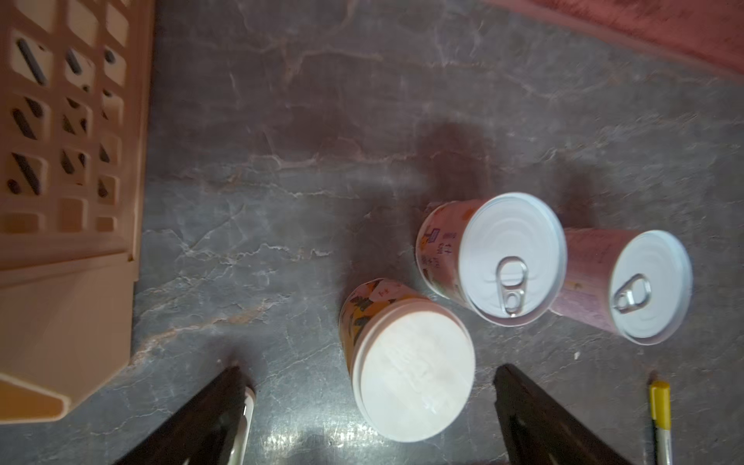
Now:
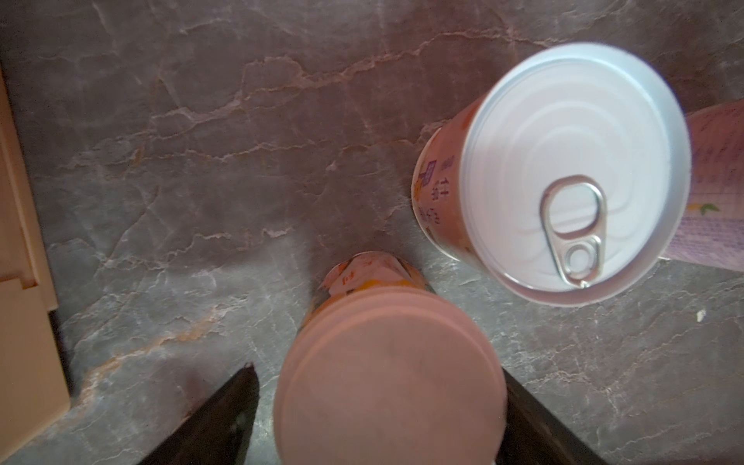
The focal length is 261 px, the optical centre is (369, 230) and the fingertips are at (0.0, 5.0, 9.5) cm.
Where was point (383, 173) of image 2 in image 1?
[400, 226]
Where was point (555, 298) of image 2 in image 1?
[498, 321]
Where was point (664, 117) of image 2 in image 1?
[557, 237]
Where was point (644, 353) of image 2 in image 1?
[543, 377]
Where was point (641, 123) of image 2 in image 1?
[546, 237]
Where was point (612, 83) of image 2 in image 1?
[534, 215]
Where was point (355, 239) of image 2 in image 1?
[374, 268]
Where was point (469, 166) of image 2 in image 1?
[465, 241]
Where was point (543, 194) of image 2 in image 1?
[498, 263]
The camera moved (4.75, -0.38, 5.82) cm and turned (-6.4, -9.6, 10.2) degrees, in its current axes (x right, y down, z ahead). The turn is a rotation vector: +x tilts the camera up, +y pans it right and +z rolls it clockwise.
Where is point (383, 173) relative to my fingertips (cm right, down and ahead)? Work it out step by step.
In image 1: (400, 226)
Lens distortion: small
Without the rotation = (400, 226) rotated by (6.4, 9.6, -10.2) degrees = (442, 186)
Shift in x = 442 − 383 = 59 px
Pixels from centre = 442 − 369 = 73 px
Depth = (focal length × move right − pixels from centre × move ahead) / shift = (261 × 4.75 − 73 × 5.82) / 59 = (1239.75 − 424.86) / 59 = 814.89 / 59 = 13.8 cm
Right of the camera = (x − centre x) × depth / focal length = (383 − 369) × 13.8 / 261 = 0.7 cm
Down from the camera = (y − centre y) × depth / focal length = (173 − 230) × 13.8 / 261 = -3.0 cm
From the fingertips = (right, down, depth) − fingertips = (0.7, -3.0, 13.8) − (0.0, 5.0, 9.5) = (0.7, -8.0, 4.3) cm
Between the fingers? no
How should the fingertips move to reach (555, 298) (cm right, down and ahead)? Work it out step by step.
In image 1: (498, 321)
Lens distortion: small, but non-square pixels can throw off triangulation
Estimated depth ≈ 8.6 cm
Right of the camera = (x − centre x) × depth / focal length = (555 − 369) × 8.6 / 261 = 6.1 cm
Down from the camera = (y − centre y) × depth / focal length = (298 − 230) × 8.6 / 261 = 2.2 cm
From the fingertips = (right, down, depth) − fingertips = (6.1, 2.2, 8.6) − (0.0, 5.0, 9.5) = (6.1, -2.8, -0.9) cm
Between the fingers? no
